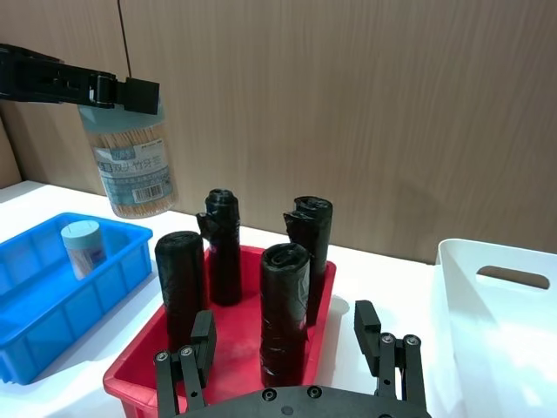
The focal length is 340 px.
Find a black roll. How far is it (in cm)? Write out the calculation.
Pixel: (285, 261)
Edge pixels: (262, 314), (305, 314)
Apparent span = 305 - 262 = 43 px
True span: about 4.1 cm
Distance from the camera = focal length * true span / apparent span = 340 * 4.1 / 43 = 32.4 cm
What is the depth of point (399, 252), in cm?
59.1
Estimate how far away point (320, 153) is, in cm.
56.4
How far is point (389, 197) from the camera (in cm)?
55.3
